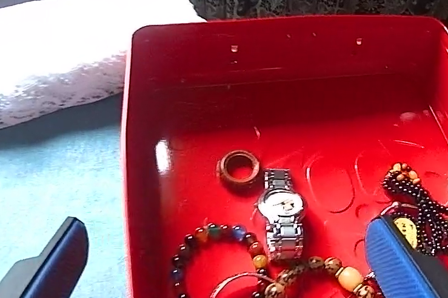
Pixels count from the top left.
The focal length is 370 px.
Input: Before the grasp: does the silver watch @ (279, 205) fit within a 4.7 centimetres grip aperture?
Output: yes
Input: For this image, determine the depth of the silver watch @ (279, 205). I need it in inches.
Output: I'd estimate 8.7 inches.
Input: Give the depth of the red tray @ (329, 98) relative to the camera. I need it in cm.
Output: It's roughly 29.8 centimetres from the lens.
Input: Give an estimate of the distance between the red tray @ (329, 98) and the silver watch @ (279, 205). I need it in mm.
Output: Close to 115 millimetres.
